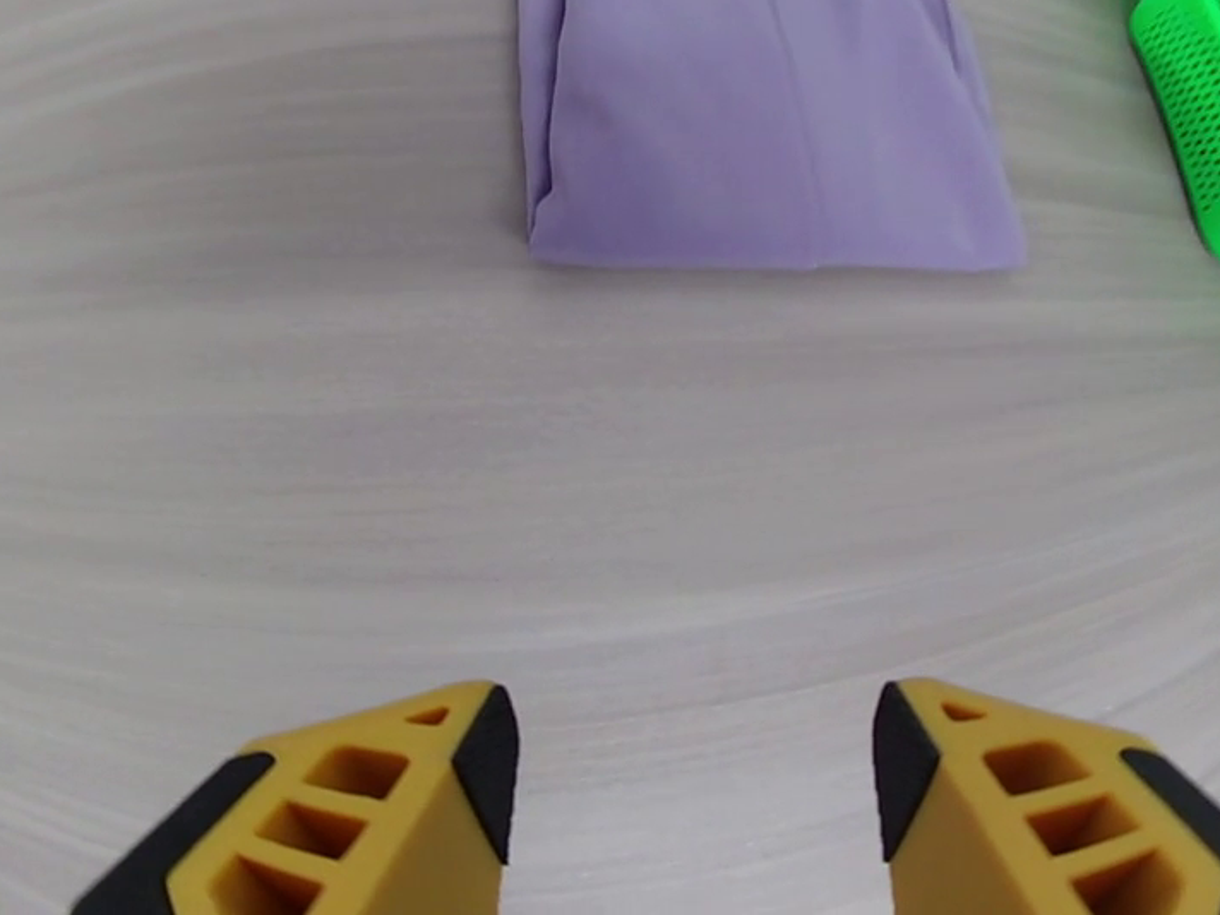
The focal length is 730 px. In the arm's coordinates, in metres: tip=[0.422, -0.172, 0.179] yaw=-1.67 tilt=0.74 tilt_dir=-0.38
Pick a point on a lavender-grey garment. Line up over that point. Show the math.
Lavender-grey garment: at (759, 79)
Spot straight below the gripper: (562, 613)
Error right in the image ≈ 0.069 m
Error up in the image ≈ 0.211 m
Image right, in the arm's axes = (cos(yaw), sin(yaw)) = (cos(-1.67), sin(-1.67)) = (-0.099, -0.995)
Image up, in the arm's axes = (-sin(yaw), cos(yaw)) = (0.995, -0.099)
Move = error right × image right + error up × image up = 0.069 × (-0.099, -0.995) + 0.211 × (0.995, -0.099) = (0.203, -0.090) m
New position = tip + move = (0.422, -0.172) + (0.203, -0.090) = (0.625, -0.262) m
Distance to move = √(0.203² + (-0.090)²) = 0.222 m
Lined up already (within 0.02 m)? 0.222 ≥ 0.02, so no
